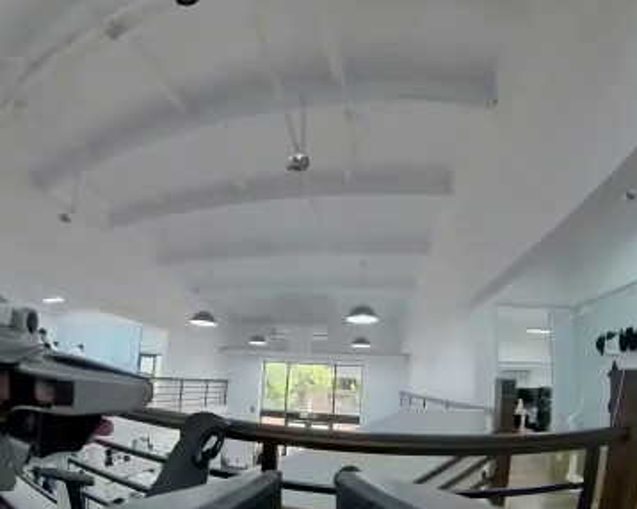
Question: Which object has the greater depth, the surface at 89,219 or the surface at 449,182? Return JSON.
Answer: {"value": "surface at 89,219"}

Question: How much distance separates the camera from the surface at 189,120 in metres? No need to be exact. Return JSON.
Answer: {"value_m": 2.6}

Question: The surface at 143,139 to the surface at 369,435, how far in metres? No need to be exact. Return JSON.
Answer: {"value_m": 3.4}

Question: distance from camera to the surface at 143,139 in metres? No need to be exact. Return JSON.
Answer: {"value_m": 2.6}

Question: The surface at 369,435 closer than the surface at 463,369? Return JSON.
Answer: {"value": true}

